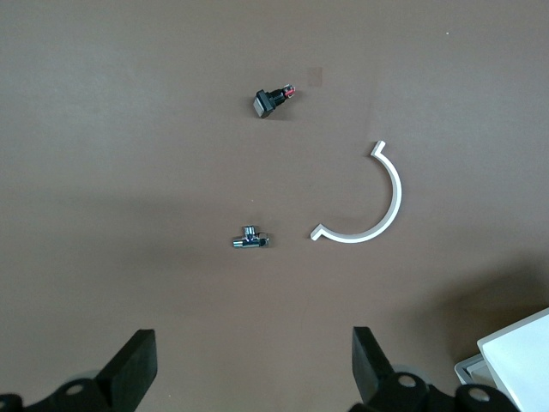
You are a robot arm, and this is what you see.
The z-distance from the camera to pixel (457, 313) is 591 millimetres.
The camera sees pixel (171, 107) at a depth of 542 millimetres.
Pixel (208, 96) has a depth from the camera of 537 millimetres.
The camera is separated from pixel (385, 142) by 543 millimetres.
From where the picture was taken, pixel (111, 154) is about 557 millimetres away.
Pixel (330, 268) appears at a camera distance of 582 millimetres.
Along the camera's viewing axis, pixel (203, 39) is 522 millimetres out.
